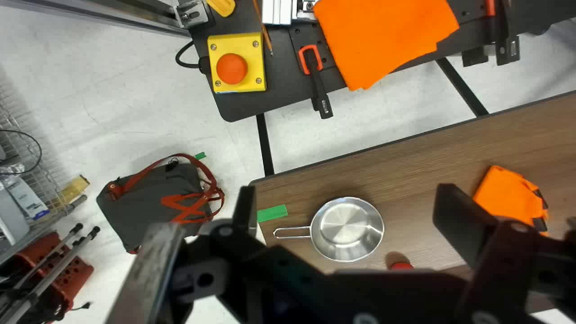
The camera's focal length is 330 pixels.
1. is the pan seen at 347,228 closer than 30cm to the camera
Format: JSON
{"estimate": false}
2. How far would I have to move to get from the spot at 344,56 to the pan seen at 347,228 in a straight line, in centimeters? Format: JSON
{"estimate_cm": 33.2}
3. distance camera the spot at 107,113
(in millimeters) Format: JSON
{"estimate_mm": 1282}
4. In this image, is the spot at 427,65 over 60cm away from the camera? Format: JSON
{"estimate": true}
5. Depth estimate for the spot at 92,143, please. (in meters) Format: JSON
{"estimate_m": 1.323}
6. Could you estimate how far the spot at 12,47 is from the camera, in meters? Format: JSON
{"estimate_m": 1.201}
